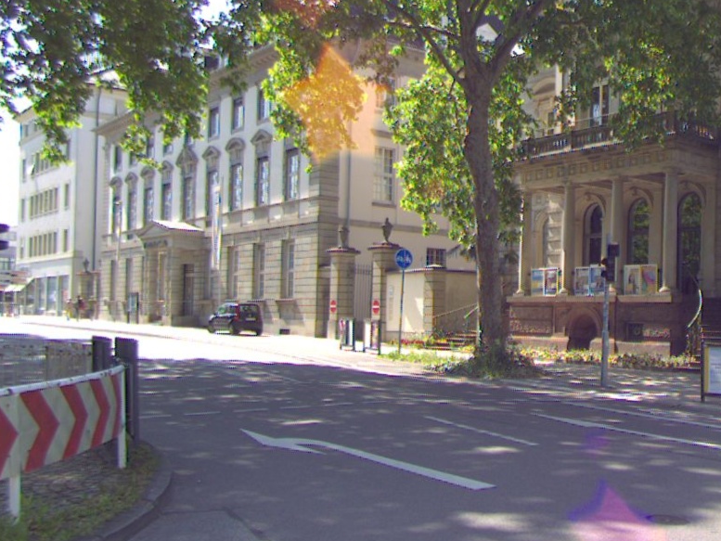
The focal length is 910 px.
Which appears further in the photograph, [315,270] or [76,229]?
[76,229]

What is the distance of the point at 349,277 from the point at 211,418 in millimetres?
30768

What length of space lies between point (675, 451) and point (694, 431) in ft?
6.53

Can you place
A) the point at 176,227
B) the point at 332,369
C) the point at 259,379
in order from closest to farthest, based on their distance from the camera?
1. the point at 259,379
2. the point at 332,369
3. the point at 176,227

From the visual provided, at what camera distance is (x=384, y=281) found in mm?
39621

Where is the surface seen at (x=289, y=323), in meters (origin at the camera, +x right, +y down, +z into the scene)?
(-3.41, 2.53, 46.36)

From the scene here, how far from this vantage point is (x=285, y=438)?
10719 mm

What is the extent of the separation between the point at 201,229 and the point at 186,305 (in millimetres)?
5885

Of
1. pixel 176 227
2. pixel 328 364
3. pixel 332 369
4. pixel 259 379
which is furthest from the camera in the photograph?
pixel 176 227

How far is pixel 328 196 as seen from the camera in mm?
45152

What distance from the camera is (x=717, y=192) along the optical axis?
2691 centimetres

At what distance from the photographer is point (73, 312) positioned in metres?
64.6

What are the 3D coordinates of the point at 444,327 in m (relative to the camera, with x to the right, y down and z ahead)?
(3.38, 2.17, 36.32)

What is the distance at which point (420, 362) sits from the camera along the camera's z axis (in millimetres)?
25031

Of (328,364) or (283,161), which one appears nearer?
(328,364)

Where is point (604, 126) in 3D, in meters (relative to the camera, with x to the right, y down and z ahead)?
(7.76, -4.43, 28.47)

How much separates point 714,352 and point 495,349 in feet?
25.4

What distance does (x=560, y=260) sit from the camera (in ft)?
97.4

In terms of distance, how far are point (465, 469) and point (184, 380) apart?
9.92m

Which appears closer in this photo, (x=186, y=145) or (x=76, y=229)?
(x=186, y=145)

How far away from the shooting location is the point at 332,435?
1090 cm

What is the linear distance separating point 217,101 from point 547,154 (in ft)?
95.3

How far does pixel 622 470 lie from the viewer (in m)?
8.28
